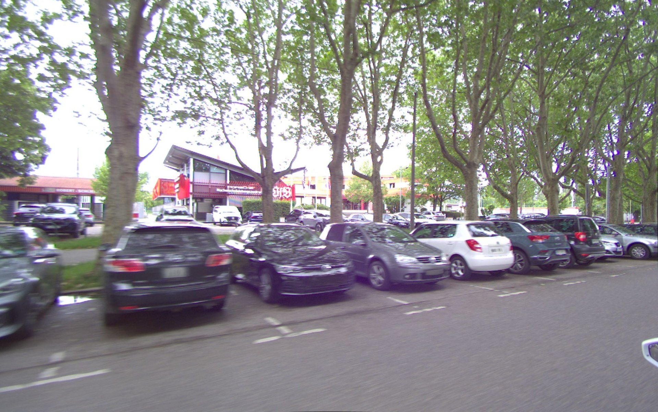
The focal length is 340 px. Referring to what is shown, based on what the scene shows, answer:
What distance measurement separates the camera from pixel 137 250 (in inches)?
178

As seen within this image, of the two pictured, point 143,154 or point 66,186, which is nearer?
point 143,154

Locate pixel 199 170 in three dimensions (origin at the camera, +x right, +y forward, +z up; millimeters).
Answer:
(-14924, 38075, 4084)

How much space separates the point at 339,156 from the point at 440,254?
5231 millimetres

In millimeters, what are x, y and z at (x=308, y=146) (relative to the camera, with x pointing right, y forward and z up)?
(-1847, 26680, 4731)

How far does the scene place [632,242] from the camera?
13.6 m

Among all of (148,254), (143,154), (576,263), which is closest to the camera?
(148,254)

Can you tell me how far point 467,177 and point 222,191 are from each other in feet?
98.5

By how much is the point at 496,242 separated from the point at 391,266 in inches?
134

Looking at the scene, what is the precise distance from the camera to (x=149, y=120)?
1946 centimetres

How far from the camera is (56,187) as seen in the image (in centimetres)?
3304

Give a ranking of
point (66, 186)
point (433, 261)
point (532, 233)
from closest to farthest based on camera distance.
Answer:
point (433, 261), point (532, 233), point (66, 186)

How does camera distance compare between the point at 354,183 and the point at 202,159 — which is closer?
the point at 202,159

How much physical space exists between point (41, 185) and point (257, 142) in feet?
94.8

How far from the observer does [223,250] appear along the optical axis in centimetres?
508

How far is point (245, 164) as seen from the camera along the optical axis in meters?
18.2

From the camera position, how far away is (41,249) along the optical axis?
5.22 metres

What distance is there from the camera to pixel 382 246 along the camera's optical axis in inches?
292

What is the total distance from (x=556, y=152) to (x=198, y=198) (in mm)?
42287

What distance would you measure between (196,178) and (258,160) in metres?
23.8

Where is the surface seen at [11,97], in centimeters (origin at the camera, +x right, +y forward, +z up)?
(-1435, 1512, 478)

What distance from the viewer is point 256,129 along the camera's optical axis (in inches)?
662
